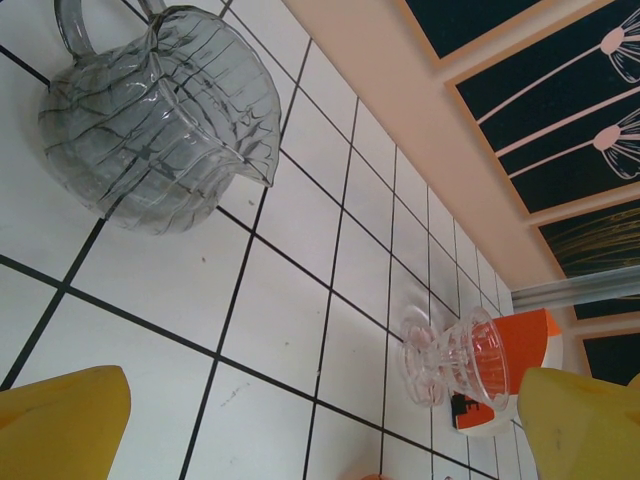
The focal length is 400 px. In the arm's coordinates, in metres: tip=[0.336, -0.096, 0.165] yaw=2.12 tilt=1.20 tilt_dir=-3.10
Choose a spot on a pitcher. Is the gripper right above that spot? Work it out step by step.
Pitcher: pixel (152, 122)
Going straight down, the gripper lands at: (59, 416)
Gap right in the picture ≈ -0.024 m (measured in the arm's xy plane; from this camera angle, the point appears right of the landing spot)
Gap up in the picture ≈ 0.116 m
Picture right, in the arm's axes = (cos(yaw), sin(yaw)) = (cos(2.12), sin(2.12)) = (-0.522, 0.853)
Picture up, in the arm's axes = (-sin(yaw), cos(yaw)) = (-0.853, -0.522)
Move = gap right * picture right + gap up * picture up = -0.024 * (-0.522, 0.853) + 0.116 * (-0.853, -0.522) = (-0.086, -0.081) m
New position = tip + move = (0.336, -0.096) + (-0.086, -0.081) = (0.250, -0.177) m
Length of the move = sqrt((-0.086)^2 + (-0.081)^2) = 0.118 m
Lined up (within 0.02 m)? 0.118 >= 0.02, so no
